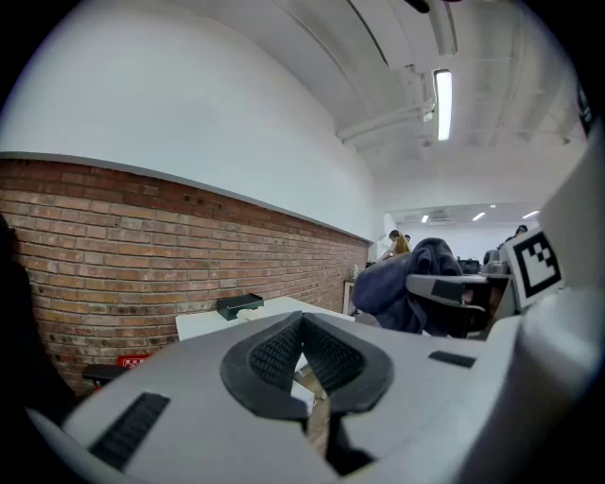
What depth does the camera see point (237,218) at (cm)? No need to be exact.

87 cm.

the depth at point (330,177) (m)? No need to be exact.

1.53 m.

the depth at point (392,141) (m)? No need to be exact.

1.98 m.

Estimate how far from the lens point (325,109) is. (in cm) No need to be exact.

155 cm.

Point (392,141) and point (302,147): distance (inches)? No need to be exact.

80 in.

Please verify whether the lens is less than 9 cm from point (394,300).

No.

